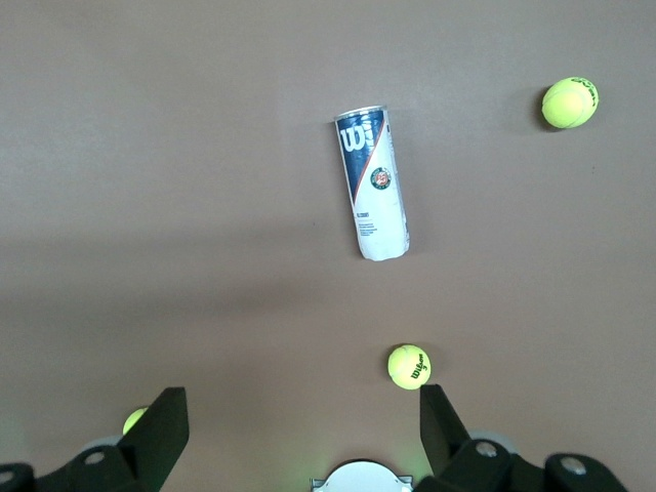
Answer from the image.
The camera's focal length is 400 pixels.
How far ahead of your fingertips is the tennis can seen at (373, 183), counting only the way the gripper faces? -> ~15.6 inches.
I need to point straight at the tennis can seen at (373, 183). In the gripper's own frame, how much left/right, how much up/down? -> Right 2.9 inches; up 4.0 inches.
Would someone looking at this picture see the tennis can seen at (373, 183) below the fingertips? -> No.
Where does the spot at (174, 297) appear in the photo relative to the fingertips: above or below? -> Above.
